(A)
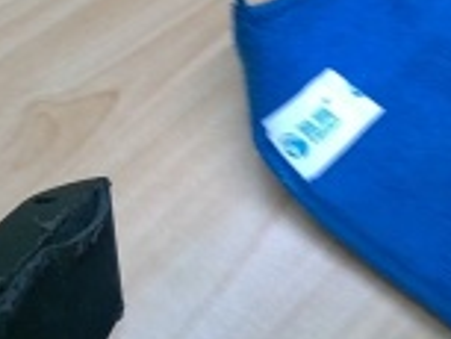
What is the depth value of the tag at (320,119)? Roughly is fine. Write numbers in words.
One hundred eighty-three millimetres.

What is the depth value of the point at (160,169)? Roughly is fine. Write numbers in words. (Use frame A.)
One hundred eighty-four millimetres.

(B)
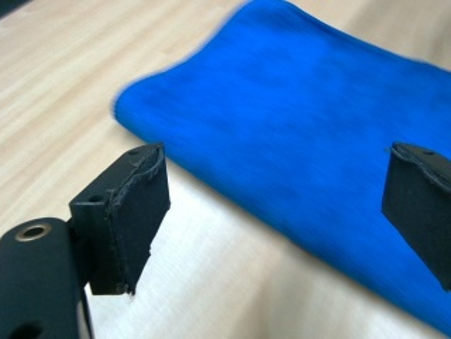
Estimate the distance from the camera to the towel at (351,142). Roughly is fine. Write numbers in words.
One hundred eighty-four millimetres.

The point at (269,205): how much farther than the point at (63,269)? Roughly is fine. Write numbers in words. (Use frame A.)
Eighty-seven millimetres.

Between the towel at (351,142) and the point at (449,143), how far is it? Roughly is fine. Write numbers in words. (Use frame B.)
Fifty-nine millimetres.

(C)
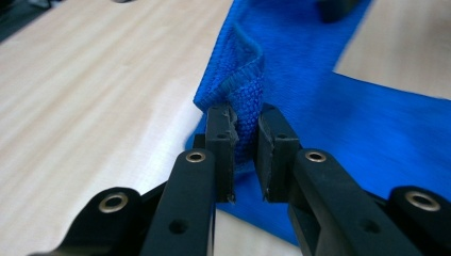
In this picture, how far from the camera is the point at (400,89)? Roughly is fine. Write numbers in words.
Two hundred eight millimetres.

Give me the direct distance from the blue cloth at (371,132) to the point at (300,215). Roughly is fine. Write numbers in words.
One hundred forty-nine millimetres.

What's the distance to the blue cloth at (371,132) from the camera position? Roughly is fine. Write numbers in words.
One hundred eighty-five millimetres.

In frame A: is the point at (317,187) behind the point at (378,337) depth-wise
Yes.

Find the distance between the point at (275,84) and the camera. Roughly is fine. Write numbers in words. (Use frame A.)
One hundred ninety-three millimetres.

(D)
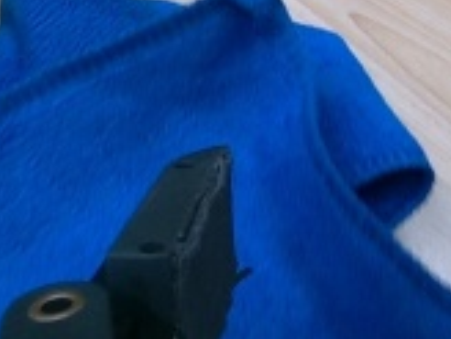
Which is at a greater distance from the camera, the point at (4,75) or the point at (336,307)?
The point at (4,75).

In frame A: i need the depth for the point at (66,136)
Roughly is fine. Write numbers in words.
One hundred ninety-eight millimetres.

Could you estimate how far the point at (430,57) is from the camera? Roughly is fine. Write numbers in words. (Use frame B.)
Two hundred sixteen millimetres.

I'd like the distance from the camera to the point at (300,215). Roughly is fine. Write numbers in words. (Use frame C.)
Seventy-three millimetres.

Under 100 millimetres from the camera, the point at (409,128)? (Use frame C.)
No.

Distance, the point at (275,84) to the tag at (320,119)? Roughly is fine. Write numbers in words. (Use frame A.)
Nineteen millimetres.

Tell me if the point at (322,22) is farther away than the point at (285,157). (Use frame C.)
Yes.

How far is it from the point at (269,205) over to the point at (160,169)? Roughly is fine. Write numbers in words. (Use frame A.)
Thirty-four millimetres.

